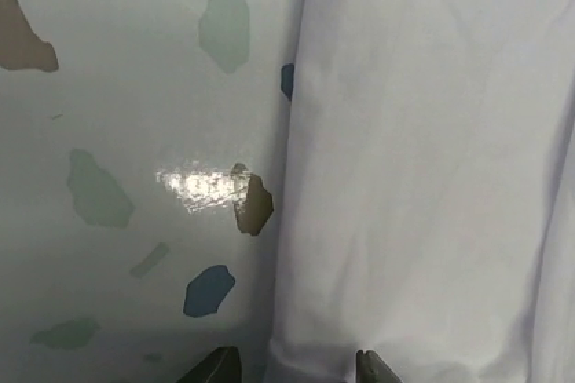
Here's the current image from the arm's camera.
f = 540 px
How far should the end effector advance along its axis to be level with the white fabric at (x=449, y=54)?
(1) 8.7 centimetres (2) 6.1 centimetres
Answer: (2)
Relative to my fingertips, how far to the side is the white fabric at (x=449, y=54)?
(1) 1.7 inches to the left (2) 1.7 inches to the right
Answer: (2)
